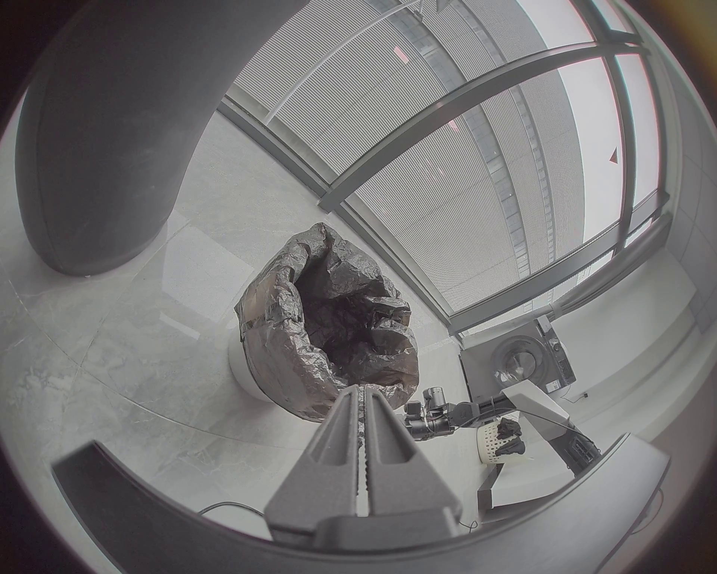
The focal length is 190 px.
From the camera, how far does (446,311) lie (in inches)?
57.16

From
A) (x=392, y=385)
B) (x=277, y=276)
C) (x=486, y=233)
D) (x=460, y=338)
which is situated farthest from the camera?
(x=460, y=338)

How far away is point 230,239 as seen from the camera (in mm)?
367

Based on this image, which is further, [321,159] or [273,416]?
[321,159]

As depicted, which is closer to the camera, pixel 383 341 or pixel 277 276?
pixel 277 276

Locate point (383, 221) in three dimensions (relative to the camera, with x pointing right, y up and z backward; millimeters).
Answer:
(119, 327, -927)

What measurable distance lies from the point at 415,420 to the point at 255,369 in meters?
0.352

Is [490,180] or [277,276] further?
[490,180]

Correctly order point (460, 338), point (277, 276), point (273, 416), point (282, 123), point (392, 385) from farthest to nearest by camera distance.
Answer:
point (460, 338) > point (282, 123) > point (273, 416) > point (392, 385) > point (277, 276)

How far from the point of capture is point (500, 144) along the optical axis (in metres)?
0.609

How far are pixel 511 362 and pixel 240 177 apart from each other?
1853mm

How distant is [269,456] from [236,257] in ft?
1.257

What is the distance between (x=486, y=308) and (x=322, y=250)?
5.060ft

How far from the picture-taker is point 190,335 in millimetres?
236

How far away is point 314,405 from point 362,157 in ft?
2.683

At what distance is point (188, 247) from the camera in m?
0.282

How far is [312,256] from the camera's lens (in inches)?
8.06

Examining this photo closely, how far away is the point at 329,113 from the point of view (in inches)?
22.87

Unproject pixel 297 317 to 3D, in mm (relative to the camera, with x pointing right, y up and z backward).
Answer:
(-51, -24, -152)

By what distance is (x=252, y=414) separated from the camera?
25.9 centimetres

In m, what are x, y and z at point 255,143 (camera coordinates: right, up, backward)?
(-0.405, 0.562, -0.587)

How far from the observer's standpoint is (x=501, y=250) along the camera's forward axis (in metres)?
1.026

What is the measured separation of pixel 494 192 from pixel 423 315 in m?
0.789
